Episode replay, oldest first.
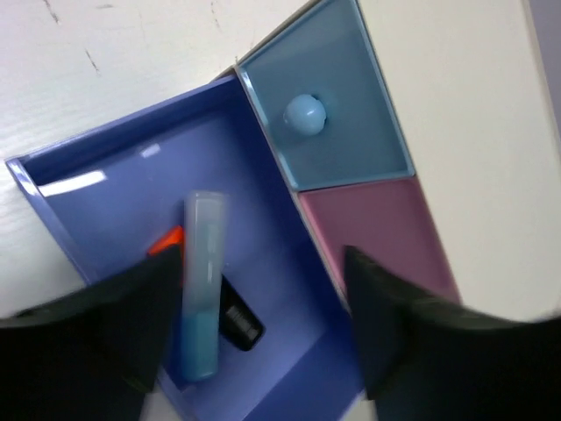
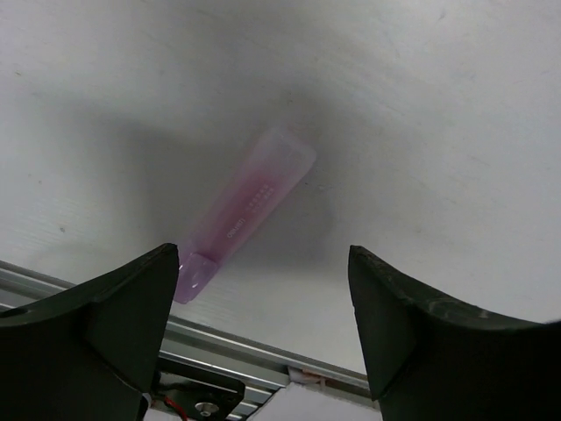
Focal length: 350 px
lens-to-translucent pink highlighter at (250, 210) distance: 154 millimeters
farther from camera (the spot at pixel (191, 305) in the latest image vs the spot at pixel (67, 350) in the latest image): the spot at pixel (191, 305) in the latest image
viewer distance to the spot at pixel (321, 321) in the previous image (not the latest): 309 millimeters
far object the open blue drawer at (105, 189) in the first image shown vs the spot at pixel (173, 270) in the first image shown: the open blue drawer at (105, 189) in the first image shown
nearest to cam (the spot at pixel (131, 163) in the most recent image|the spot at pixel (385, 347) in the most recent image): the spot at pixel (385, 347) in the most recent image
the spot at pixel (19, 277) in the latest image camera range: 214 millimeters
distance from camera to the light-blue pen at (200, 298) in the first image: 214 millimeters
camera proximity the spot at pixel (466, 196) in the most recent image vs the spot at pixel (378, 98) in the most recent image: the spot at pixel (378, 98) in the most recent image
